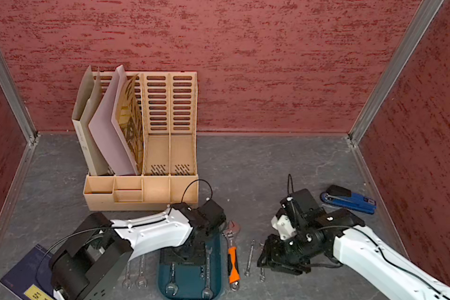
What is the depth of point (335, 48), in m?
1.01
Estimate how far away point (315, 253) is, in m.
0.68
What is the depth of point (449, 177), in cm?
84.8
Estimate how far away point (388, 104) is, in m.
1.09
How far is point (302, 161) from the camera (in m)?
1.16
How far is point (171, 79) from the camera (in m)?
1.03
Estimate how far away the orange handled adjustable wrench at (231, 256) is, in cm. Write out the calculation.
Real size ≈ 19.3 cm
Opposite edges: (230, 221), (232, 290)
Size in the image = sqrt((232 - 230)^2 + (290 - 221)^2) = 69 px
Focal length ≈ 340 px
Distance from the camera = focal length * real size / size in the image = 340 * 19.3 / 69 = 95.1 cm
